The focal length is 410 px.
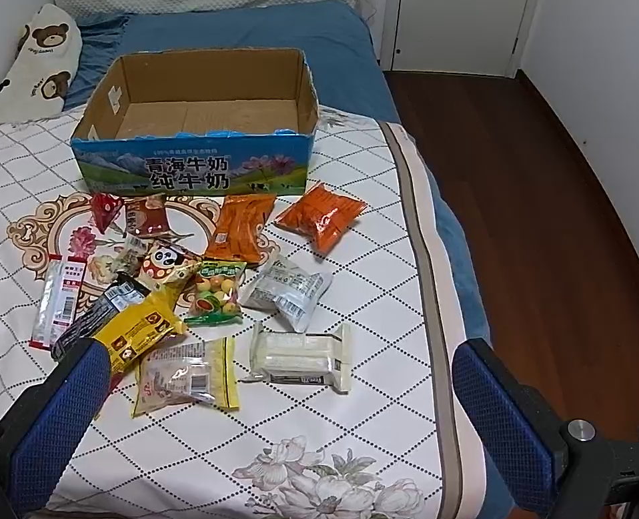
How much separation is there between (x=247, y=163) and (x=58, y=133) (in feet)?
1.251

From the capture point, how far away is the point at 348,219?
0.528 meters

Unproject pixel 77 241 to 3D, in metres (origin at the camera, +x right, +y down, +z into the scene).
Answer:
(-0.327, -0.018, 0.494)

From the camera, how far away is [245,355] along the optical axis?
44.2cm

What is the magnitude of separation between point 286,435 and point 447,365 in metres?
0.189

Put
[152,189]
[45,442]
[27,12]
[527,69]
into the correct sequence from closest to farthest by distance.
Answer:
1. [45,442]
2. [152,189]
3. [27,12]
4. [527,69]

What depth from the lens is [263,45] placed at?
1406 mm

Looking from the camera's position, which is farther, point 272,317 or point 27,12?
point 27,12

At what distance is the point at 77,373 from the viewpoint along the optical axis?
0.099m

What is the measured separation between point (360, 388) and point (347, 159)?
34.9 cm

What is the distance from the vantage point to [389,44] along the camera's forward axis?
6.537 feet

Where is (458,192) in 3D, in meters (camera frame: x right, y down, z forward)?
(0.570, -0.262, 1.605)

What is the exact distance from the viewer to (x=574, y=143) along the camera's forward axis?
69.98 inches

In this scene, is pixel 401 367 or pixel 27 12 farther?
pixel 27 12

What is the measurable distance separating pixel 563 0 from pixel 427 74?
91.8 centimetres

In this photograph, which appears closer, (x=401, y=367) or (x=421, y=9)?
(x=401, y=367)

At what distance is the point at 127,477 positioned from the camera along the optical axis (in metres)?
0.348

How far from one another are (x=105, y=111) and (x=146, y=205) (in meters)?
0.219

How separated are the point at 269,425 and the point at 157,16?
185.4 centimetres

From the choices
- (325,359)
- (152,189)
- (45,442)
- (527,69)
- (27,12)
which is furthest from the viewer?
(527,69)

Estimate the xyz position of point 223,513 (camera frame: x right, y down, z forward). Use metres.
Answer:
(-0.088, 0.258, 0.350)

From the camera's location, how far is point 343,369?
1.386ft

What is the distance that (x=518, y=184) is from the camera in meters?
1.652
